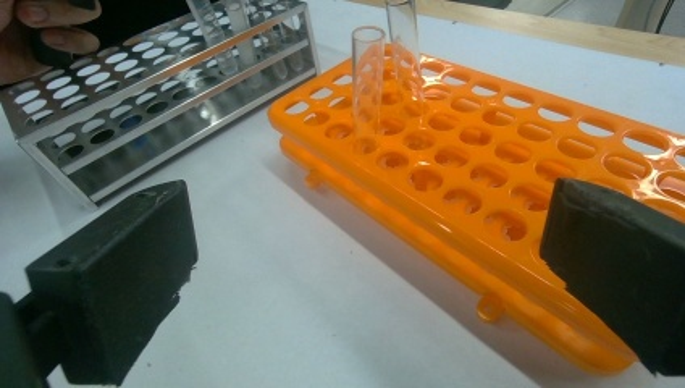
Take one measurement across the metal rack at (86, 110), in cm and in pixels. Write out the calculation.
Actual span ≈ 24.0 cm
Opposite edges: (31, 155), (312, 39)
Apparent span = sqrt((312 - 31)^2 + (155 - 39)^2) = 304 px
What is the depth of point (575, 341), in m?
0.142
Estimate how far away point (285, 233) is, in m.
0.233
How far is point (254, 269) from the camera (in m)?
0.217
